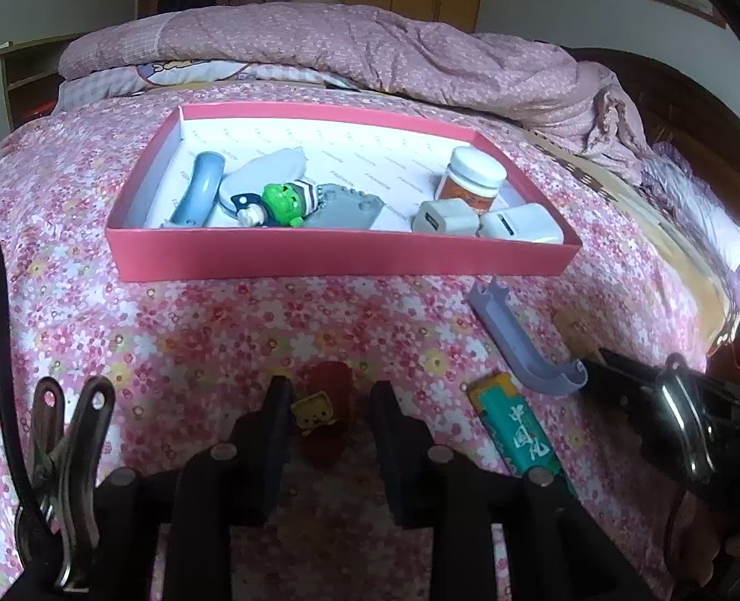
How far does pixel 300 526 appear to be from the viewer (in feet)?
0.29

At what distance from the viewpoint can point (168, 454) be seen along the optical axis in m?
0.09

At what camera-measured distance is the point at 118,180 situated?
17.8 cm

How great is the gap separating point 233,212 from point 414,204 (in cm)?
12.1

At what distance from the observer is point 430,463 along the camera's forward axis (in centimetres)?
7.5

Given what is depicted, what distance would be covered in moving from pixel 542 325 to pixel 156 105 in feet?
1.60

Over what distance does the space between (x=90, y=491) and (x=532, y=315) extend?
0.694 feet

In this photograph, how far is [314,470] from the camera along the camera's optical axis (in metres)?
0.10

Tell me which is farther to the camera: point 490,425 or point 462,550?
point 490,425

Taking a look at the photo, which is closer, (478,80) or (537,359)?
(537,359)

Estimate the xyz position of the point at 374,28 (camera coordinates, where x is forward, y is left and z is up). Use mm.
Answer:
(625, -36, 658)

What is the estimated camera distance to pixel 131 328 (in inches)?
4.58

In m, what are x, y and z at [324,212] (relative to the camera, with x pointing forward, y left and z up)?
(0.188, 0.026, 0.050)

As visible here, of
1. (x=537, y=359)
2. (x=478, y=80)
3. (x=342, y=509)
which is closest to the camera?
(x=342, y=509)

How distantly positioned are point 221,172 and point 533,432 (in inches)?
8.01

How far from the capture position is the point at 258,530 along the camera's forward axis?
3.29 inches

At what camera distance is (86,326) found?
109 mm
